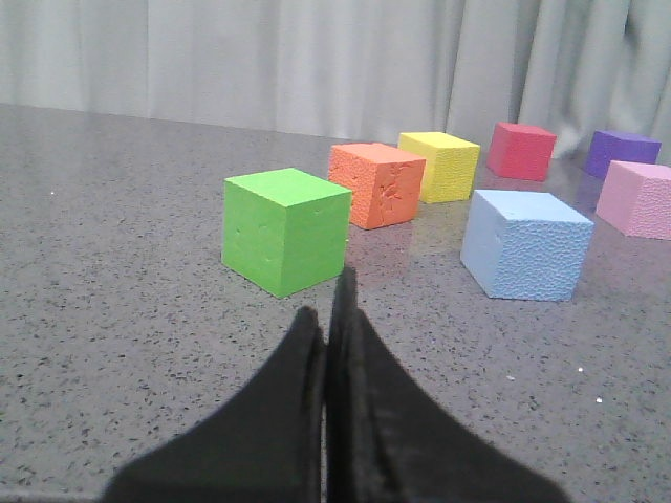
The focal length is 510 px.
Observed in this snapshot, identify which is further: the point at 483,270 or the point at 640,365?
the point at 483,270

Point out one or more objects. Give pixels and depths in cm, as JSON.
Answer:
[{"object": "green cube", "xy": [284, 232], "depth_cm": 30.2}]

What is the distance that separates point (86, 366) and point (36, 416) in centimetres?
3.4

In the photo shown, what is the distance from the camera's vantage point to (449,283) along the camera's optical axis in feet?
1.196

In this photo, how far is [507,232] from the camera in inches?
13.12

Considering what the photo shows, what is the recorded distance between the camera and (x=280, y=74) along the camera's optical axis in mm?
747

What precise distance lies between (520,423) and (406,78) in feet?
1.974

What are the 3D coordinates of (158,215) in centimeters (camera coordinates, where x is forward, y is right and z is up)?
(42.0, -14.5, 1.1)

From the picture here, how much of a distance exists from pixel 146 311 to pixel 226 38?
53.7cm

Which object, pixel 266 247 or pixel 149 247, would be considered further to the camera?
pixel 149 247

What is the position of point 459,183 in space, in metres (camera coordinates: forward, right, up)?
(0.540, 0.129, 0.047)

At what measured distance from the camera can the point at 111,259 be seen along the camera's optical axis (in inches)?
13.45

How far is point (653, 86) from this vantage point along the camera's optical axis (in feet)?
2.554

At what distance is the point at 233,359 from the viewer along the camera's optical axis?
259mm

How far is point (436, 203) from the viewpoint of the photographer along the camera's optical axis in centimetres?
53.1

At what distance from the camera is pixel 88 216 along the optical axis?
15.84 inches

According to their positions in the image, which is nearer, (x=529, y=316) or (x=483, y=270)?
(x=529, y=316)

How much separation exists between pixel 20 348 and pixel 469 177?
430 millimetres
